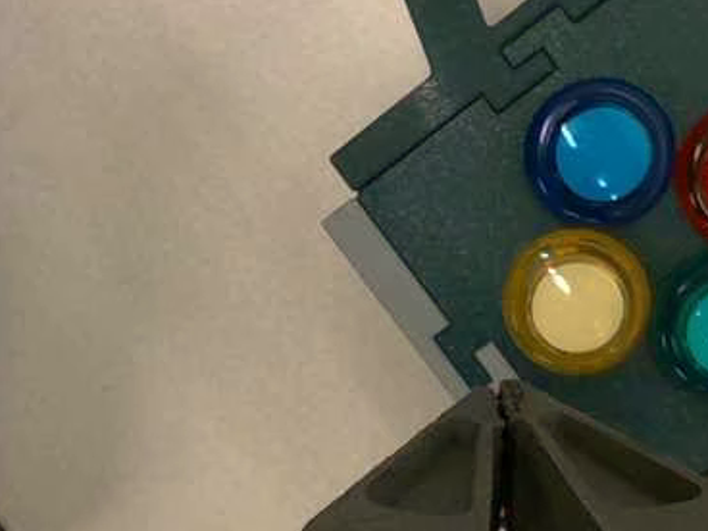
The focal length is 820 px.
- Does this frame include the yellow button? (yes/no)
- Yes
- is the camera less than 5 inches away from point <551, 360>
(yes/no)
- No
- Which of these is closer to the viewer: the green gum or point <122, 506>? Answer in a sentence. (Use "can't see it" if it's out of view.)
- can't see it
